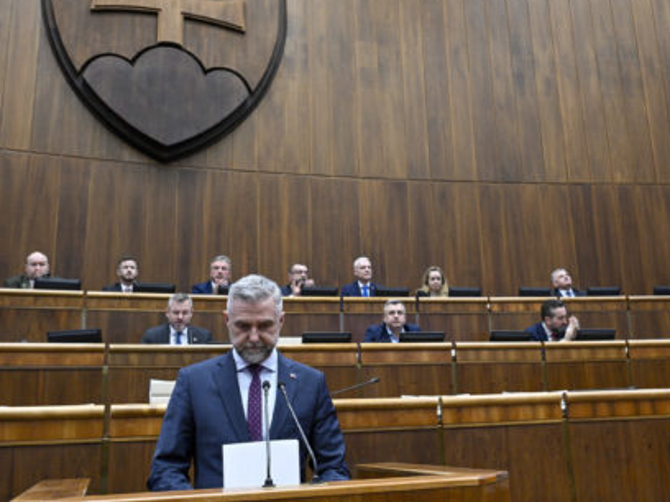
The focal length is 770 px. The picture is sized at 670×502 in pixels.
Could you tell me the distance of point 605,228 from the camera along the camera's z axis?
8020mm

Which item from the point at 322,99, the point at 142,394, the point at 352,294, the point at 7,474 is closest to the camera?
the point at 7,474

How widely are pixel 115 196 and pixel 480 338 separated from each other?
134 inches

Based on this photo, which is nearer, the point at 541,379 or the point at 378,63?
the point at 541,379

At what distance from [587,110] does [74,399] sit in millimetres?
6393

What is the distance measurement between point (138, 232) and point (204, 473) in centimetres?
514

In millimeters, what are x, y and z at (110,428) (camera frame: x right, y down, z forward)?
(-814, 650, 2884)

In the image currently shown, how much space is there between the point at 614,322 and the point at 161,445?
4891mm

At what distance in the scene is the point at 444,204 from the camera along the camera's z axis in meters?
7.80

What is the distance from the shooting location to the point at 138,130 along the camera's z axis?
6875mm

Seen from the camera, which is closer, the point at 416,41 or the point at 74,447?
the point at 74,447

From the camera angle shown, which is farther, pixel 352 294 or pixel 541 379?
pixel 352 294

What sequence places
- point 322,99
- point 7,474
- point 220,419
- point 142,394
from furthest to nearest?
point 322,99, point 142,394, point 7,474, point 220,419

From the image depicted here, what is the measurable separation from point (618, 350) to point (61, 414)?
318 centimetres

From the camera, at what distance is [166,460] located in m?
2.04

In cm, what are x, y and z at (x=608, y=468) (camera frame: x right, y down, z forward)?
(110, 88, 306)

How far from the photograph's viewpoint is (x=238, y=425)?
205 centimetres

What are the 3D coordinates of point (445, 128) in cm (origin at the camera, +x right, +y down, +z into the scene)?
(116, -127, 796)

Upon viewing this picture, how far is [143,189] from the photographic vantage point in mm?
7006

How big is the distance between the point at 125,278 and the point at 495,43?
4694 millimetres

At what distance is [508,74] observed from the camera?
8220mm

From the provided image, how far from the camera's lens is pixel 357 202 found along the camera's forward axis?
25.0 feet

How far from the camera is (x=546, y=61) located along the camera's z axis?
8340 mm
